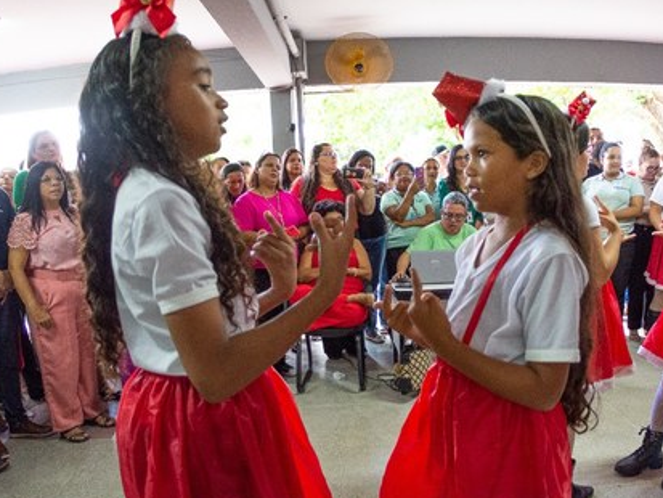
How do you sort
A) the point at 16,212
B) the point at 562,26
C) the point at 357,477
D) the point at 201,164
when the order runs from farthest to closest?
1. the point at 562,26
2. the point at 16,212
3. the point at 357,477
4. the point at 201,164

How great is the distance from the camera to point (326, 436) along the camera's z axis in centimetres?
333

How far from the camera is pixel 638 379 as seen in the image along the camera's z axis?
4.19 metres

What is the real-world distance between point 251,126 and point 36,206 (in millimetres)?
6661

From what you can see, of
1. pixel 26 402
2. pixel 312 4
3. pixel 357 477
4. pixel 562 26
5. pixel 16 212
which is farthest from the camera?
pixel 562 26

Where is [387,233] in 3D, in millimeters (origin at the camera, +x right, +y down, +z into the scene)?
(471, -118, 5307)

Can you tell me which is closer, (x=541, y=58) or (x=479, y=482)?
(x=479, y=482)

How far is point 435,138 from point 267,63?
29.8 ft

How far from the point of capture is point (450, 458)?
4.24 ft

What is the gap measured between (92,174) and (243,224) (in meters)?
3.39

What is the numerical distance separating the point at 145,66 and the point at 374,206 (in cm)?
409

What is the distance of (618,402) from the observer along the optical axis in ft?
12.3

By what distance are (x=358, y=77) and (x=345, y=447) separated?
18.1ft

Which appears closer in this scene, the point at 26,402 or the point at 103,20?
the point at 26,402

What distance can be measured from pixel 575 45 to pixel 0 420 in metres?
8.87

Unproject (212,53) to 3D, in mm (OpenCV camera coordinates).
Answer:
(-1713, -2767, 9021)

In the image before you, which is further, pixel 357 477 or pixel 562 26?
pixel 562 26

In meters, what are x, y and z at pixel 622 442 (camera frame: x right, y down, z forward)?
(1.48, 0.99, 3.14)

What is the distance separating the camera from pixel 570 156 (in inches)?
50.8

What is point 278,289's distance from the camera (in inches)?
51.9

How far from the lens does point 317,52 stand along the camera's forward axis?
886 cm

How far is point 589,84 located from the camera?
378 inches

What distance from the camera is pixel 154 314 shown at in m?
1.02
